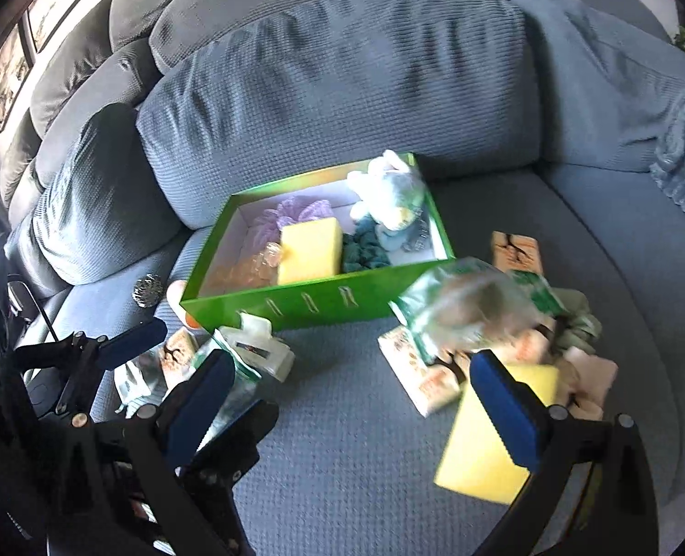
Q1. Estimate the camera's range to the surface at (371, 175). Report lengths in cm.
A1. 28.4 centimeters

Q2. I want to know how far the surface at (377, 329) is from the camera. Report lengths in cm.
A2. 25.9 centimeters

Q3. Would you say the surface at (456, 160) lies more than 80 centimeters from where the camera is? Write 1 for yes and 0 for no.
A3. 0

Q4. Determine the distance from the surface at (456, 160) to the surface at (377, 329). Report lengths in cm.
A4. 26.2 centimeters

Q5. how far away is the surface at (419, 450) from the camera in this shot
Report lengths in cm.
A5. 17.8 centimeters

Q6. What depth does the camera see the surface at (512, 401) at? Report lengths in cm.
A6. 7.1 centimeters

